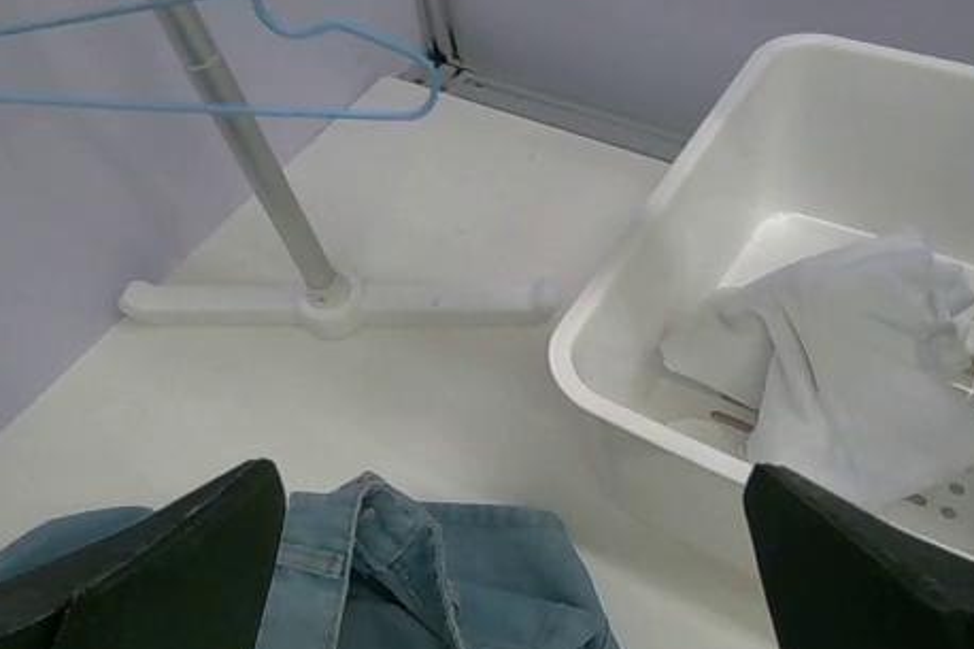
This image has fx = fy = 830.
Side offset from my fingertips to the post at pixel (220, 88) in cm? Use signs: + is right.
-18.7
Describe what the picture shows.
Two dark gripper fingers reach over a white surface with a blue denim garment, a white basket holding a white cloth, and a grey pole on a white base with a light blue hanger near it.
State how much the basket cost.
Can't tell from the photo
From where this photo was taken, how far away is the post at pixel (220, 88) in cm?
49.5
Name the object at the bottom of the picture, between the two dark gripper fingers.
A blue denim garment
